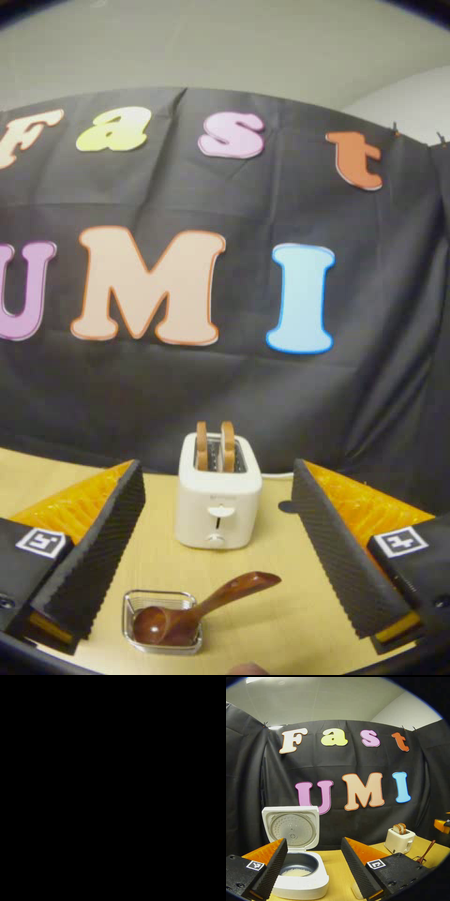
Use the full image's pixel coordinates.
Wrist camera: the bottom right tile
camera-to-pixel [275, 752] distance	76.7 centimeters
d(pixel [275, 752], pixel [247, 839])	84.2 centimeters
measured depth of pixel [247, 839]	43.0 centimeters
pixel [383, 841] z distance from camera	75.0 centimeters
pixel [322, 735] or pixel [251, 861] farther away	pixel [322, 735]
